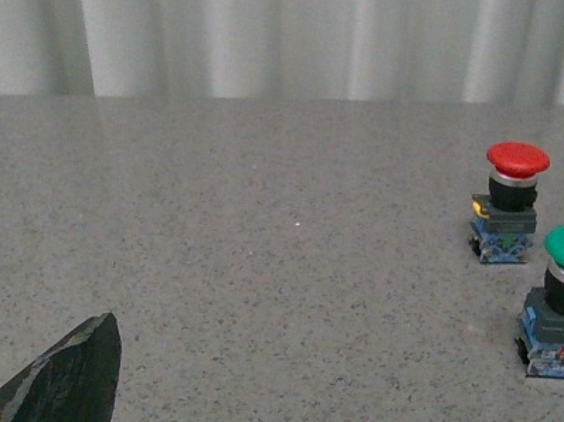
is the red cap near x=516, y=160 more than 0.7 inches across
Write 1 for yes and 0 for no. 1
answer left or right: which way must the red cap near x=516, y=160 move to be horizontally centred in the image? left
